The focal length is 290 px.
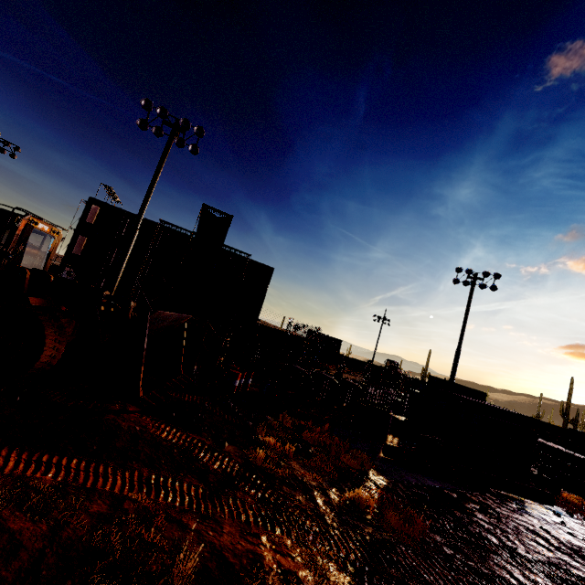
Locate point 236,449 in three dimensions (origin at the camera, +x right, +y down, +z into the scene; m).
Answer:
(-1.45, 4.03, 7.52)

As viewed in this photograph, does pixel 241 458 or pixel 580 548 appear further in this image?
pixel 580 548

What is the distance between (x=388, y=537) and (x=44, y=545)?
5.71 m

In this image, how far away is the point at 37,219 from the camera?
892 cm

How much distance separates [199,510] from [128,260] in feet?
135

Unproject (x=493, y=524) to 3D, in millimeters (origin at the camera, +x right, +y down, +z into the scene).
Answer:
(5466, 6313, 7969)

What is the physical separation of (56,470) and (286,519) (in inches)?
158

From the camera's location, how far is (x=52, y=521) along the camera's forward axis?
378 cm

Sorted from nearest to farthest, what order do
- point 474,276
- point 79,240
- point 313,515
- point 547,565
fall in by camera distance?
point 313,515, point 547,565, point 474,276, point 79,240

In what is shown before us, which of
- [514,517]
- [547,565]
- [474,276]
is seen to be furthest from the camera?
[474,276]

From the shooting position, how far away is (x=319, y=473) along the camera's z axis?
782cm

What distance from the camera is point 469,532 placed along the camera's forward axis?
6.98m

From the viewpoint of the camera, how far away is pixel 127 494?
188 inches

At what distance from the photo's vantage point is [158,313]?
7.82 metres

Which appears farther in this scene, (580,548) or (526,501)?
(526,501)

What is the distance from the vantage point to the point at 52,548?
341 centimetres

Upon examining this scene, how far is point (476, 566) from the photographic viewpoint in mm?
5734

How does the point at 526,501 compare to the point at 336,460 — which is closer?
the point at 336,460

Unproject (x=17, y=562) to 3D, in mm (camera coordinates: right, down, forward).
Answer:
(-2955, 2906, 3146)

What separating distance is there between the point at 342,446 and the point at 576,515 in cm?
917

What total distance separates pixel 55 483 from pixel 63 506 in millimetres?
746

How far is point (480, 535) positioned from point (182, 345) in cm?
1019

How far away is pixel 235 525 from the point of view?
4.84 meters
